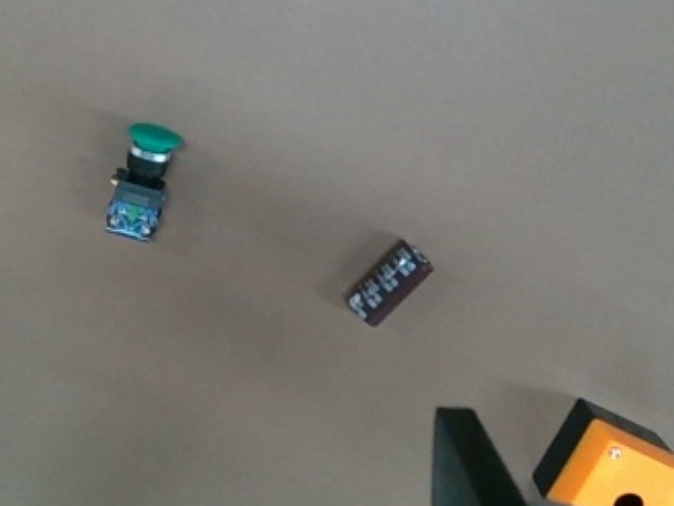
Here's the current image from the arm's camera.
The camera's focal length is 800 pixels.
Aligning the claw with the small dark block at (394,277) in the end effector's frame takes 109 mm right and 84 mm down.
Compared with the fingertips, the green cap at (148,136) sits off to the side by 64 mm left.
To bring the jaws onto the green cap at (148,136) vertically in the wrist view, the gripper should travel 16 mm up.
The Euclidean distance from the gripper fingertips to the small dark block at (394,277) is 413 mm.
